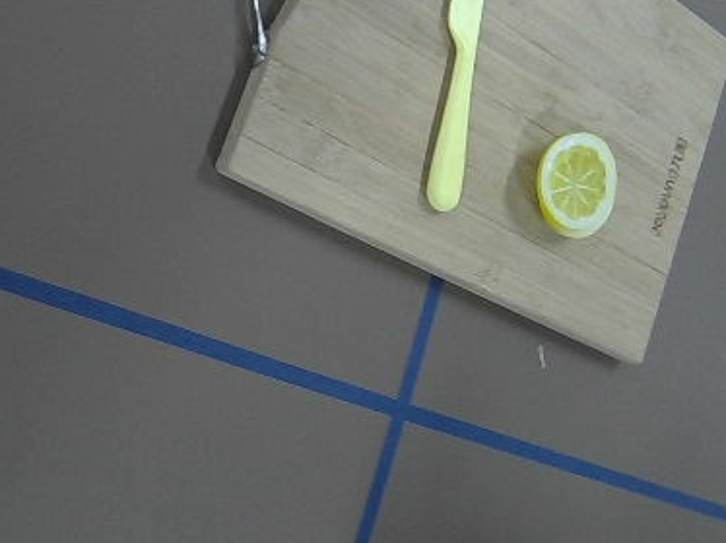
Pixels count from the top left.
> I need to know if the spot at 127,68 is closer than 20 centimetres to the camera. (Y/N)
N
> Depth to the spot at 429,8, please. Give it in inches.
In camera coordinates, the spot at 429,8 has a depth of 20.4 inches.
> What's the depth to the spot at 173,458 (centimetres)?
The spot at 173,458 appears at a camera distance of 46.9 centimetres.
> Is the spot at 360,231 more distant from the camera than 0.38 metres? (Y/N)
Y
